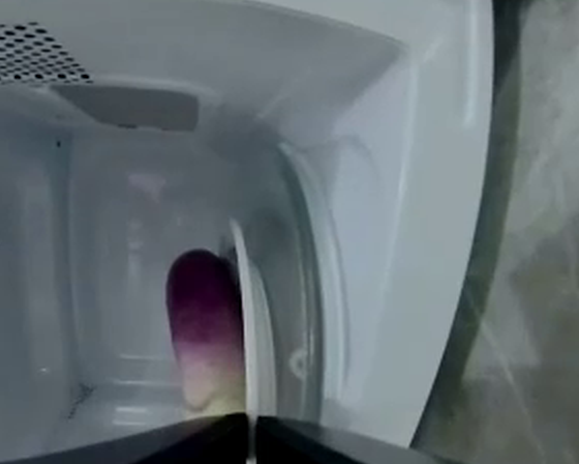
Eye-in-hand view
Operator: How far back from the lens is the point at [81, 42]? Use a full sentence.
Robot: From the lens, the point at [81, 42] is about 7.7 centimeters away.
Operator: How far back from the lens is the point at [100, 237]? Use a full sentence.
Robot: From the lens, the point at [100, 237] is about 26.0 centimeters away.
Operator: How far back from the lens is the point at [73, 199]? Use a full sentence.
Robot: From the lens, the point at [73, 199] is about 25.0 centimeters away.
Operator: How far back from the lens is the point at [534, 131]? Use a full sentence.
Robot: From the lens, the point at [534, 131] is about 8.8 centimeters away.
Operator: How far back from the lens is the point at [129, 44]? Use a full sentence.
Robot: From the lens, the point at [129, 44] is about 8.1 centimeters away.
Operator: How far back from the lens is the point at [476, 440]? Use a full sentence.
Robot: From the lens, the point at [476, 440] is about 9.1 centimeters away.
